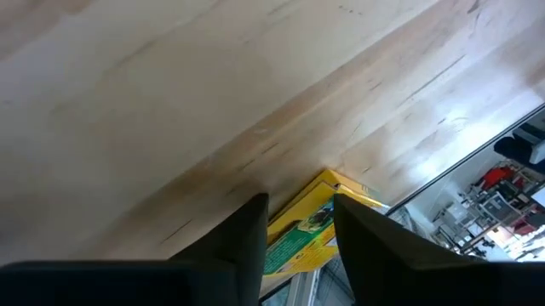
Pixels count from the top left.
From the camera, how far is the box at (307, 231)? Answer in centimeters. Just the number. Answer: 14.0
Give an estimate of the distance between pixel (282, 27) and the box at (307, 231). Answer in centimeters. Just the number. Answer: 10.4
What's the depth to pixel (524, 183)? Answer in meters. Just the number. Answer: 2.983
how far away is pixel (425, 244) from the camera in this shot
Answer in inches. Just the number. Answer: 2.6
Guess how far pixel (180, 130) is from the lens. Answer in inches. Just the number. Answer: 2.8
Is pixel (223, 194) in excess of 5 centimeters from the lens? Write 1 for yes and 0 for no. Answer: 1
